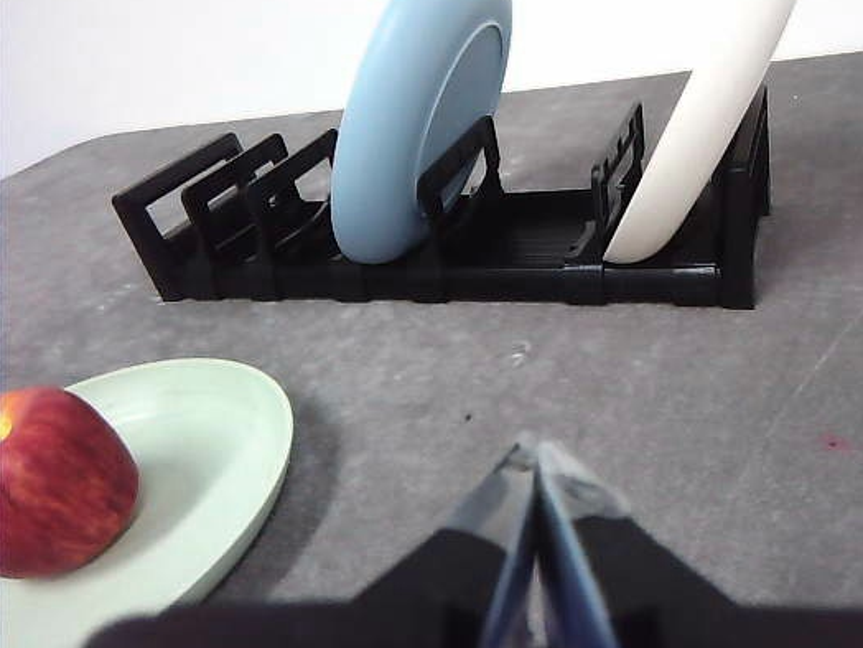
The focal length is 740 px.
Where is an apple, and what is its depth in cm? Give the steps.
Pixel: (66, 467)
Edge pixels: (68, 393), (68, 571)
Size in the image = 571 − 393 = 178 px
Real size ≈ 7.1 cm
Distance = focal length × real size ÷ size in the image = 740 × 7.1 ÷ 178 = 29.5 cm
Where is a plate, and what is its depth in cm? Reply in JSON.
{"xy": [205, 424], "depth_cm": 37.6}
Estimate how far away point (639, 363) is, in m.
0.360
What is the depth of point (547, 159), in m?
0.615
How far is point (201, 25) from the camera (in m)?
0.860
